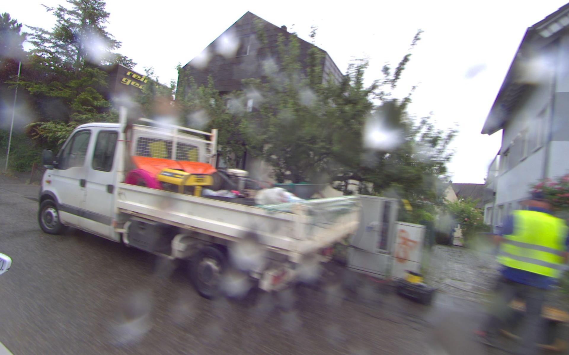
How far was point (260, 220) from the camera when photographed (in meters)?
3.19

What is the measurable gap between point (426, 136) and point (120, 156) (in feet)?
19.1

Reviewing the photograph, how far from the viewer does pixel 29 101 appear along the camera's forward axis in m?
17.3

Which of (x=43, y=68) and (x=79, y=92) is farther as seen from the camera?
(x=79, y=92)

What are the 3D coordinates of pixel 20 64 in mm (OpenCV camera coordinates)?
(-15592, -6826, 17197)

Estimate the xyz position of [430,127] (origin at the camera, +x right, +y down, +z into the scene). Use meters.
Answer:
(3.37, -1.30, 6.82)

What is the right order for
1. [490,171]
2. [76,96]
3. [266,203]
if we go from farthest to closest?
1. [490,171]
2. [76,96]
3. [266,203]

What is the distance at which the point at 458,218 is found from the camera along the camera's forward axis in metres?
22.4

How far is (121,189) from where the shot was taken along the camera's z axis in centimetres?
440

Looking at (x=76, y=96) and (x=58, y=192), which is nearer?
(x=58, y=192)

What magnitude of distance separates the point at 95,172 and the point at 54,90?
15.5 m

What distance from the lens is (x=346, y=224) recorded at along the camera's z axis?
4056 millimetres

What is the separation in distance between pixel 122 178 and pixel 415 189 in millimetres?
5297

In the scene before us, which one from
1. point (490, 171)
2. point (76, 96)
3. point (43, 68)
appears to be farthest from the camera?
point (490, 171)

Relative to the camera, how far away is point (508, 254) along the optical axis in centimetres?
306

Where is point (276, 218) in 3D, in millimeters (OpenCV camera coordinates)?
(-93, 333, 3062)

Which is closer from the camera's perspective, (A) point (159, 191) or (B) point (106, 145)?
(A) point (159, 191)

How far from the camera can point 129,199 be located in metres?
4.33

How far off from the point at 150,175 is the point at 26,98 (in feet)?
65.6

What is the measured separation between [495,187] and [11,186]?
2400 cm

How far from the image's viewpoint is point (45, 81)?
56.9ft

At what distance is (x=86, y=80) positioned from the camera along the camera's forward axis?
17.4m

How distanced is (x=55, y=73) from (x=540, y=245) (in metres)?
23.3
